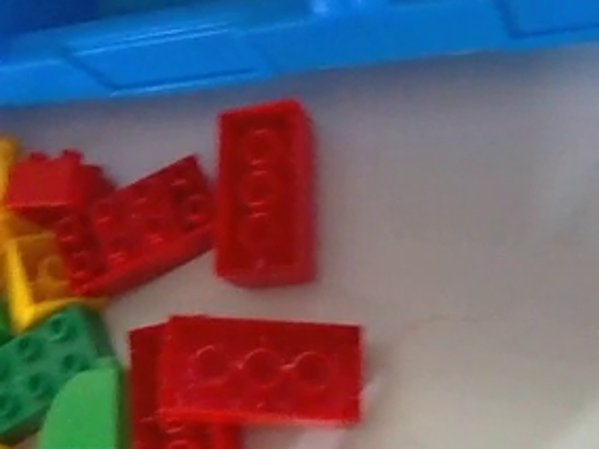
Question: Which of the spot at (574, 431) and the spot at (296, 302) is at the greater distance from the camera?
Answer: the spot at (296, 302)

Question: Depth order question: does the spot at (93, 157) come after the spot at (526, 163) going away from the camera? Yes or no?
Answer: yes

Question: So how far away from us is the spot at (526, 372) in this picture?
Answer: roughly 26.7 cm

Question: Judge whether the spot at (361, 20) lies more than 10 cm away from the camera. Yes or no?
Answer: yes

